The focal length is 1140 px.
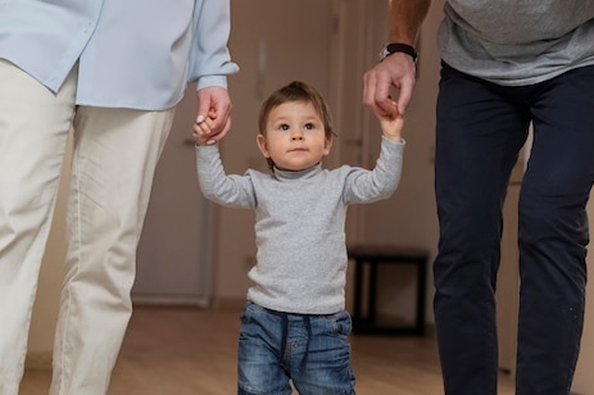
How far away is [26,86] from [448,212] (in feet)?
2.31

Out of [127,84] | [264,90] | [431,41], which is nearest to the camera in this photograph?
[127,84]

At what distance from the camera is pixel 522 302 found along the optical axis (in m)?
1.81

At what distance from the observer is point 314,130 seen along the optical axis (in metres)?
2.10

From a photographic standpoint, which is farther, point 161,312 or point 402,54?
point 161,312

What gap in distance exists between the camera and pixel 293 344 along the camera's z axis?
6.62 feet

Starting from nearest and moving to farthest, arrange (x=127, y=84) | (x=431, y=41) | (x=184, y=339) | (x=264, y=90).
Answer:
(x=127, y=84), (x=184, y=339), (x=431, y=41), (x=264, y=90)

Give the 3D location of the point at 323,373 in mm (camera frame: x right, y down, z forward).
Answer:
(48, 315, 2030)

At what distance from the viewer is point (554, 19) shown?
1.78 meters

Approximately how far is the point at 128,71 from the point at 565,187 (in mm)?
704

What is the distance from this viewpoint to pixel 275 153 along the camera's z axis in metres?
2.10

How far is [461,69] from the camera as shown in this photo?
1.92m

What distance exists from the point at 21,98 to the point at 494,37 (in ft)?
2.45

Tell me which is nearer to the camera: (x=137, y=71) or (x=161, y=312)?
(x=137, y=71)

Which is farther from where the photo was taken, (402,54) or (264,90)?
(264,90)

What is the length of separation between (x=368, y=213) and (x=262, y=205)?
4.57m

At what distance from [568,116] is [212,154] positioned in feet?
2.05

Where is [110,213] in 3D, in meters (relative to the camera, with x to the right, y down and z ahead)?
(-0.30, 0.03, 1.86)

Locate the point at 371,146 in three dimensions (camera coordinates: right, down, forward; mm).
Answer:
(422, -287, 6476)

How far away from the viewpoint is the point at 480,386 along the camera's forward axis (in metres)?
1.86

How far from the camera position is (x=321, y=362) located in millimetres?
2029

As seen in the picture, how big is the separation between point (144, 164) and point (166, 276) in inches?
214

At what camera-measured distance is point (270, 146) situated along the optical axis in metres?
2.12
